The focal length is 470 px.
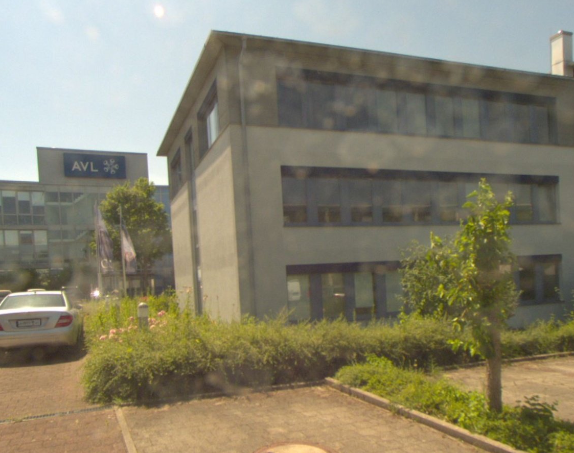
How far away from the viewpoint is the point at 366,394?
5.85 meters

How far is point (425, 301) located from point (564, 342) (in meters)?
2.68

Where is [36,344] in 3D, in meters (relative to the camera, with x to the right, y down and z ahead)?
(-4.96, 2.33, 8.76)

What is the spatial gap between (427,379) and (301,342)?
2.06 m

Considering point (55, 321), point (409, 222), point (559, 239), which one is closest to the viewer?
point (55, 321)

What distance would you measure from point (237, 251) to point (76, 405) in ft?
28.5

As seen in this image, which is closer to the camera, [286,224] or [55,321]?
[55,321]

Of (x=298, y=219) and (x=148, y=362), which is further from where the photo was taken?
(x=298, y=219)

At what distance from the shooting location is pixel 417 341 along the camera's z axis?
7.43 meters

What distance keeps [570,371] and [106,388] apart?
732cm

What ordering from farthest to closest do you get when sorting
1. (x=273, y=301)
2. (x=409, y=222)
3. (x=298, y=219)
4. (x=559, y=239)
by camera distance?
(x=559, y=239), (x=409, y=222), (x=298, y=219), (x=273, y=301)

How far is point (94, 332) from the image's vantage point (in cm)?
1106

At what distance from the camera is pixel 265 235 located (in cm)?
1480

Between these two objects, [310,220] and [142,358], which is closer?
[142,358]

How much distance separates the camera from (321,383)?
6.62 meters

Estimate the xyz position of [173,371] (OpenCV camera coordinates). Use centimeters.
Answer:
(-151, 190, 585)

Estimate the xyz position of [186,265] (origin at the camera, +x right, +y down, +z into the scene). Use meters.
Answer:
(-5.06, 2.01, 23.07)

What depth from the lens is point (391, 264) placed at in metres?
16.4

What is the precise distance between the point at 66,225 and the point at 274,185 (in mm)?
35545

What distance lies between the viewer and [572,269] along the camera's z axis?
772 inches

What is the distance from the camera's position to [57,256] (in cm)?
4514

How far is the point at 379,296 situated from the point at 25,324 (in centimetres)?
1126

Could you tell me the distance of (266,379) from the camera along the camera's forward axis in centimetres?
622
